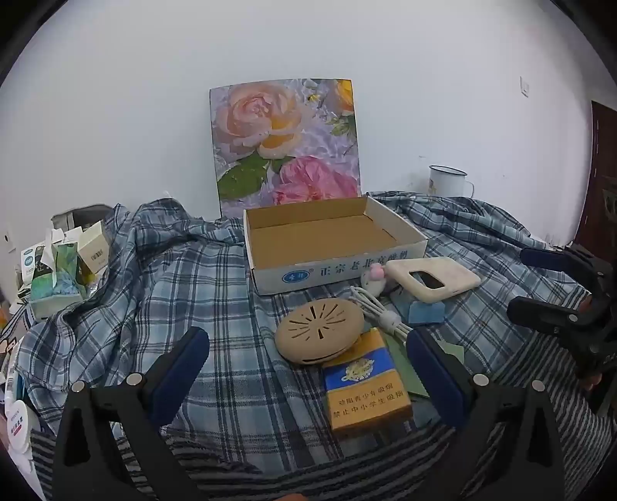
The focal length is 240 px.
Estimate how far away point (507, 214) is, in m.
0.40
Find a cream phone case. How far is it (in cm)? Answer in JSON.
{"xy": [457, 279], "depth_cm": 24.1}
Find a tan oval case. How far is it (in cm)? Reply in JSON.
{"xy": [320, 329], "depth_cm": 19.3}
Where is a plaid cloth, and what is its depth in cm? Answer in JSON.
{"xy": [178, 270], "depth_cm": 29.3}
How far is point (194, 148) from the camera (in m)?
0.41
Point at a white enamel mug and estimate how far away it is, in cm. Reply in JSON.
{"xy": [446, 181], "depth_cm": 48.3}
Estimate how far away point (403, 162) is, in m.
0.56
